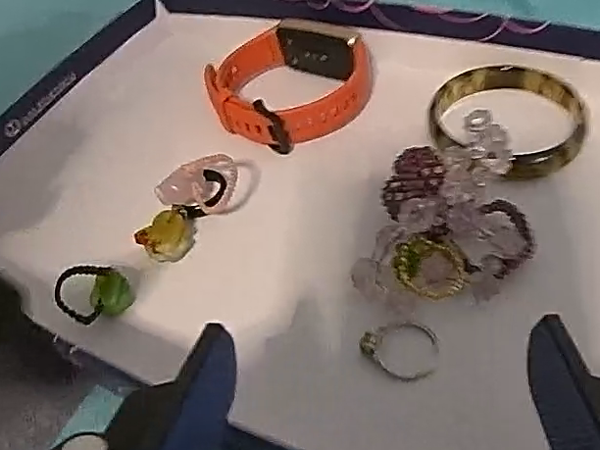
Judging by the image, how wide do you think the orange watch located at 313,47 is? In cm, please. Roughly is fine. roughly 7 cm
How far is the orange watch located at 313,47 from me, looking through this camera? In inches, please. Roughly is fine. roughly 10 in
